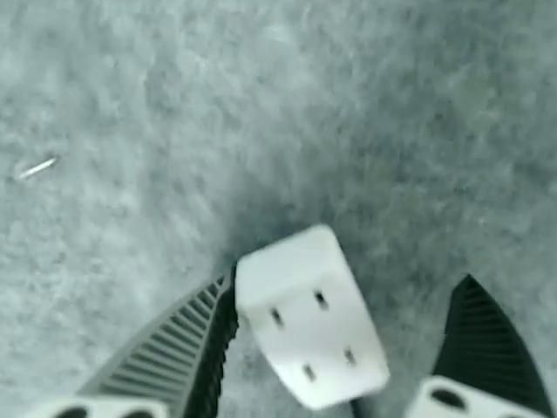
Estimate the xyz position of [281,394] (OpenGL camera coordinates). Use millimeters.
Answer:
(1, -69, -148)

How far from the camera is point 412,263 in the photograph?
12.1 cm

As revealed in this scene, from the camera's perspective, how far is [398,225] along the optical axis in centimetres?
11.4

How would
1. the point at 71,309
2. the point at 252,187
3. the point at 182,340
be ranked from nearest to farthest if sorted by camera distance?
1. the point at 182,340
2. the point at 252,187
3. the point at 71,309

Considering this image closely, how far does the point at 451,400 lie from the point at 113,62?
102 mm

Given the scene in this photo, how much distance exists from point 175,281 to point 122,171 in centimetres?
3.9

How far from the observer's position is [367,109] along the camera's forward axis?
0.10 m

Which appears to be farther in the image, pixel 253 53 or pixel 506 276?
pixel 506 276

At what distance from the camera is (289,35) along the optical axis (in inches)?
3.62

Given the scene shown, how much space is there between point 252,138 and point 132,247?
0.169 feet

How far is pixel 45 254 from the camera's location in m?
0.12

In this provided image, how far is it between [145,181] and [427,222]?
0.08m

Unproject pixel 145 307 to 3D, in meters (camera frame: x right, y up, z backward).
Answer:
(-0.044, -0.033, -0.131)

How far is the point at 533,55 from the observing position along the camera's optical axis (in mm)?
92

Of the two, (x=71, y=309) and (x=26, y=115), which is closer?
(x=26, y=115)

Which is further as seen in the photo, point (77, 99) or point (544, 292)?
point (544, 292)

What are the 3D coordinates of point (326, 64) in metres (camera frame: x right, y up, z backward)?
(0.012, 0.035, -0.094)

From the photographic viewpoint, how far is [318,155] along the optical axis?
105 millimetres

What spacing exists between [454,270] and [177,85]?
96mm

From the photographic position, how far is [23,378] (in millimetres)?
149

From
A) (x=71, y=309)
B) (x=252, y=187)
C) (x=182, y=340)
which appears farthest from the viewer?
(x=71, y=309)

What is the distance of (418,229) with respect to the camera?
0.377ft
